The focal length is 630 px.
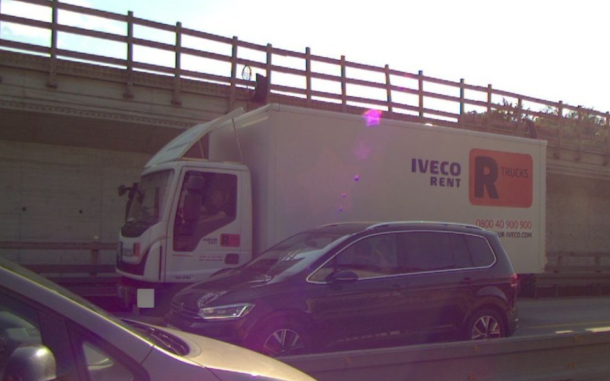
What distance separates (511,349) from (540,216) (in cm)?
654

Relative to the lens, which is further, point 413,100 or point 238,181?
point 413,100

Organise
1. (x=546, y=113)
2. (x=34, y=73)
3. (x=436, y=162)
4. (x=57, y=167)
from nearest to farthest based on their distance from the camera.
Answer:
(x=436, y=162) → (x=34, y=73) → (x=57, y=167) → (x=546, y=113)

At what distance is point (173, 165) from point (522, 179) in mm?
6789

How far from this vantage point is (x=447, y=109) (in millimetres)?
19250

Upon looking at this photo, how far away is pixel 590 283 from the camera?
65.2ft

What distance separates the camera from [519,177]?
39.5ft

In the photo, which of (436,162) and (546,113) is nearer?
(436,162)

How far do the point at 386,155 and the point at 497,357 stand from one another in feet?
15.7

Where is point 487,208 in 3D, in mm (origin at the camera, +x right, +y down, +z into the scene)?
(3390, 329, 11569)

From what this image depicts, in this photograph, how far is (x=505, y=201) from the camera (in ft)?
38.8

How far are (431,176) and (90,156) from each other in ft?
27.6

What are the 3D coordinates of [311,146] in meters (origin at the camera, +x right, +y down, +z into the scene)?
(0.10, -0.65, 9.76)

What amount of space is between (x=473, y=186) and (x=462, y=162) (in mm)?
506

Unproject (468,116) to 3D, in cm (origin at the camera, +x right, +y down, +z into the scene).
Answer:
(511, -220, 1961)

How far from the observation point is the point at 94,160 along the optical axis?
15177mm

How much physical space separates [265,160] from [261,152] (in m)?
0.14

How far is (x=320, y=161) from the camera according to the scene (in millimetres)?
9809

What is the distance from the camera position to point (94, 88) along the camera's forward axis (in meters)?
14.3

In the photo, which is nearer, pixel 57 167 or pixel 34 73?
pixel 34 73

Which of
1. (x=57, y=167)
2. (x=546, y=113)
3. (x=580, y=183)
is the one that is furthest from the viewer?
(x=580, y=183)

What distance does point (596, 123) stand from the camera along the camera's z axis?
75.1 feet

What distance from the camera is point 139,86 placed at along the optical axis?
48.5 ft
